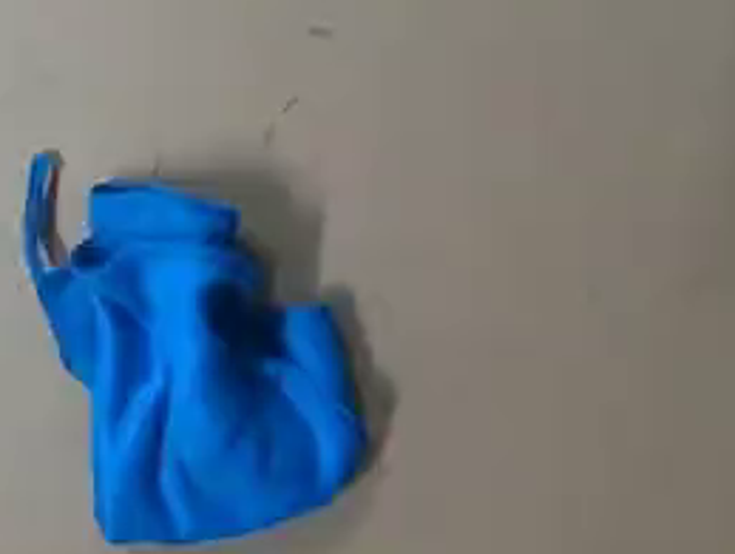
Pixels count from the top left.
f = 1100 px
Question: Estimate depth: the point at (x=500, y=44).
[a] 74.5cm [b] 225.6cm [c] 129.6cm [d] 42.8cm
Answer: [d] 42.8cm

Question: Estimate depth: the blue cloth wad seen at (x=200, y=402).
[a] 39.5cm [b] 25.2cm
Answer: [a] 39.5cm

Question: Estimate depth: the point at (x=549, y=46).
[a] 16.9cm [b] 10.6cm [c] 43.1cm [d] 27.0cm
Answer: [c] 43.1cm

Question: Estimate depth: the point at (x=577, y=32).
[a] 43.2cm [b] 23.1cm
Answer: [a] 43.2cm

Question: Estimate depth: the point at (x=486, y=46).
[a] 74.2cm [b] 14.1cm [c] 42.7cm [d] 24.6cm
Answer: [c] 42.7cm

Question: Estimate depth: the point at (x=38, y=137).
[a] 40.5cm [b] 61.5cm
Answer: [a] 40.5cm

